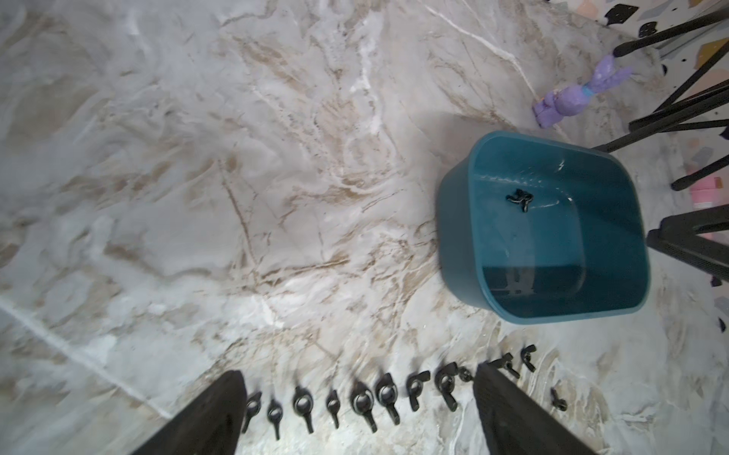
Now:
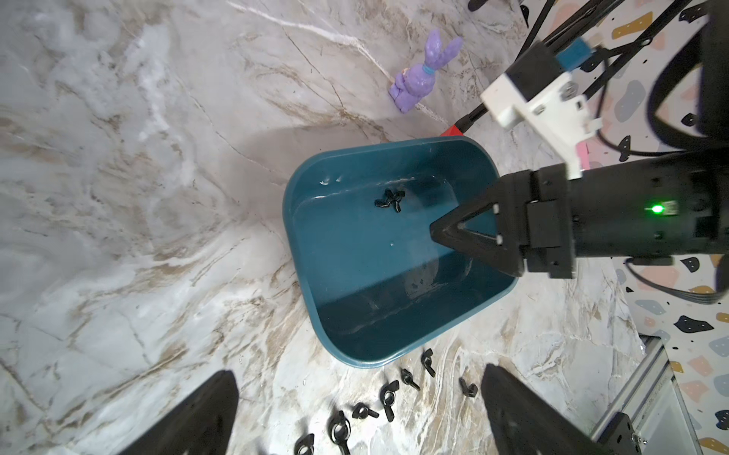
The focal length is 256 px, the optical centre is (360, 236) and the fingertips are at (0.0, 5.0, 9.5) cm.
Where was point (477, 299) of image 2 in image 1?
[586, 309]
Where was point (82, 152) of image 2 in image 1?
[315, 89]
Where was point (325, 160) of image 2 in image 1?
[504, 137]
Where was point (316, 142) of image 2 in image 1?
[468, 131]
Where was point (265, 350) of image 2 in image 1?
[401, 286]
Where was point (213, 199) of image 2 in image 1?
[388, 151]
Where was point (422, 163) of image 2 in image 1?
[561, 174]
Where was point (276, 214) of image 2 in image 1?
[428, 179]
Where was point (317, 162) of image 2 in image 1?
[498, 137]
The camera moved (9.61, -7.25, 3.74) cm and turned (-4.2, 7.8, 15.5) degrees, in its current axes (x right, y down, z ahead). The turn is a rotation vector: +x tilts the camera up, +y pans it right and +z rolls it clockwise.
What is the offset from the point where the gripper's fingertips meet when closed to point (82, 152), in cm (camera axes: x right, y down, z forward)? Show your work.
Match in image 1: (315, 89)
Lens distortion: small
Corrected for the turn = (315, 89) rotated by (4.2, -7.8, -15.5) degrees = (231, 80)
Disparity in x = 231 - 82 = 149 px
Pixels from centre = 231 - 360 = -129 px
Depth = (focal length × move right - pixels from centre × move ahead) / disparity = (256 × 9.61 - (-129) × 3.74) / 149 = (2460.16 - (-482.46)) / 149 = 2942.62 / 149 = 19.7 cm
Right of the camera ≈ -21.4 cm
Down from the camera ≈ -6.1 cm
From the fingertips = (right, down, depth) - fingertips = (-21.4, -6.1, 19.7) - (0.0, 5.0, 9.5) = (-21.4, -11.1, 10.2) cm
Is that point where the fingertips would close? no
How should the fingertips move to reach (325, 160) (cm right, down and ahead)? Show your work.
Match in image 1: (504, 137)
Lens distortion: small
Corrected for the turn = (504, 137) rotated by (4.2, -7.8, -15.5) degrees = (433, 91)
Disparity in x = 433 - 325 = 108 px
Pixels from centre = 433 - 360 = 73 px
Depth = (focal length × move right - pixels from centre × move ahead) / disparity = (256 × 9.61 - 73 × 3.74) / 108 = (2460.16 - 273.02) / 108 = 2187.14 / 108 = 20.3 cm
Right of the camera ≈ -2.8 cm
Down from the camera ≈ -5.7 cm
From the fingertips = (right, down, depth) - fingertips = (-2.8, -5.7, 20.3) - (0.0, 5.0, 9.5) = (-2.8, -10.7, 10.8) cm
Is that point where the fingertips would close? no
